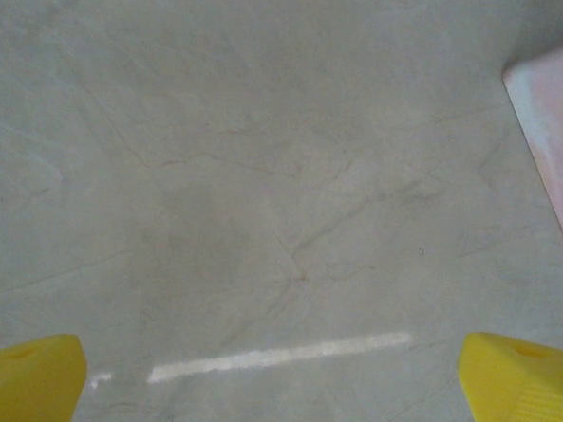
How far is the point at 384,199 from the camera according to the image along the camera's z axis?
0.846 ft

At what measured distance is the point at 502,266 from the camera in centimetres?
28.3

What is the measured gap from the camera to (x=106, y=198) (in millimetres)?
215

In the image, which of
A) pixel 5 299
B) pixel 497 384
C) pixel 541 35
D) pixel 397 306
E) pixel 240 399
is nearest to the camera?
pixel 497 384

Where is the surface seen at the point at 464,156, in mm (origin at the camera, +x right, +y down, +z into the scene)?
(132, -39, 272)

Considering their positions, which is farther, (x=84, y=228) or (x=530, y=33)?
(x=530, y=33)

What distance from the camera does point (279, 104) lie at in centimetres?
23.8

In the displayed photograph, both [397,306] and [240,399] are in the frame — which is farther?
[397,306]

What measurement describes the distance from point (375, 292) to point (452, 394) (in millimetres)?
102

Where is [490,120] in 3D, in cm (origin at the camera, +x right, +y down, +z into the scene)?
(15.3, -6.6, 27.7)

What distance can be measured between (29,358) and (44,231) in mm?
159

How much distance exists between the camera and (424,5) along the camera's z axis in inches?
10.26

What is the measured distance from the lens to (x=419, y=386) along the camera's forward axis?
26.9 cm

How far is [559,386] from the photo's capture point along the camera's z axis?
0.07 metres

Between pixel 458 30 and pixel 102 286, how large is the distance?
29.4 centimetres

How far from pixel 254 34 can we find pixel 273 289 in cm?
16.2

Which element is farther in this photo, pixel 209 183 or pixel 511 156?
pixel 511 156

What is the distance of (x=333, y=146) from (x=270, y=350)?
0.14 meters

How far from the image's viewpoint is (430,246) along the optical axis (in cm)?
26.8

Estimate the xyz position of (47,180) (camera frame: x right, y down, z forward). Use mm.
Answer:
(-134, -17, 207)

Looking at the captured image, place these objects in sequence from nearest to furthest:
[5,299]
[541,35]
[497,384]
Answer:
[497,384], [5,299], [541,35]

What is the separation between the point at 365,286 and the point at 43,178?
21.1 cm

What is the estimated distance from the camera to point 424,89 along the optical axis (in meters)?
0.26
